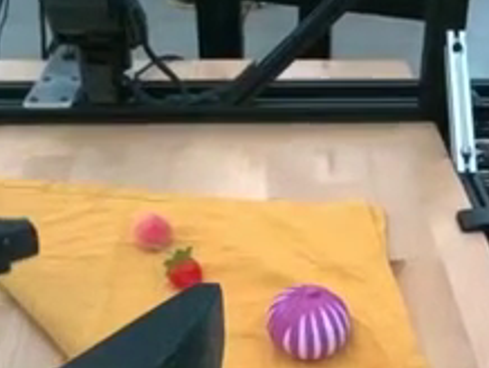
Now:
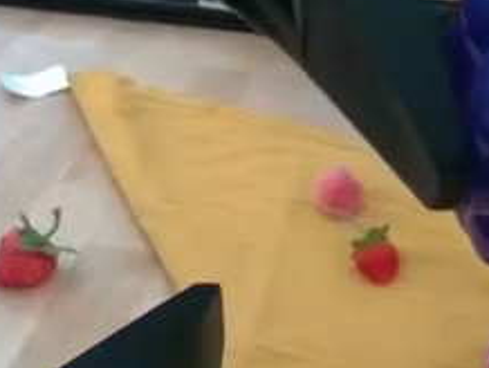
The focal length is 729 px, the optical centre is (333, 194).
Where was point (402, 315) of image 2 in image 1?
hidden
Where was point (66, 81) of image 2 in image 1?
out of view
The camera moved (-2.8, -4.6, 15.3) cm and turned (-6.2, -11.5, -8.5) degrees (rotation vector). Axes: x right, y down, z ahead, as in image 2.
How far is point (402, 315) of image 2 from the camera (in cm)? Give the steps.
In image 1: hidden, so can't triangulate
Depth by eye ~ 39.0 cm
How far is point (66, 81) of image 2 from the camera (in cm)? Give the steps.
In image 1: out of view, so can't triangulate
Depth by eye ~ 57.0 cm
